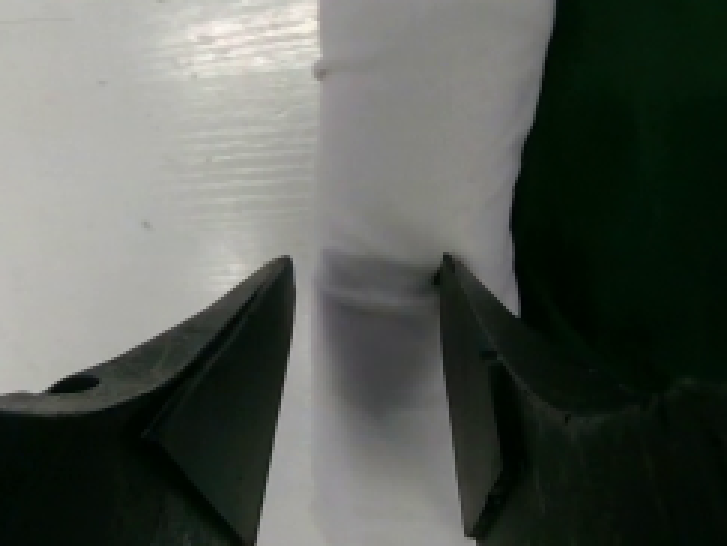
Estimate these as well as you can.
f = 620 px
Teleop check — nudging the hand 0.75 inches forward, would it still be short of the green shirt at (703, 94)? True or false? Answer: true
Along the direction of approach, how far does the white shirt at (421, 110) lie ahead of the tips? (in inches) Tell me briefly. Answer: Approx. 1.9 inches.
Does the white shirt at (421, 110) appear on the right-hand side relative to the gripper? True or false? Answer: true
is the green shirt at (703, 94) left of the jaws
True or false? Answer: false
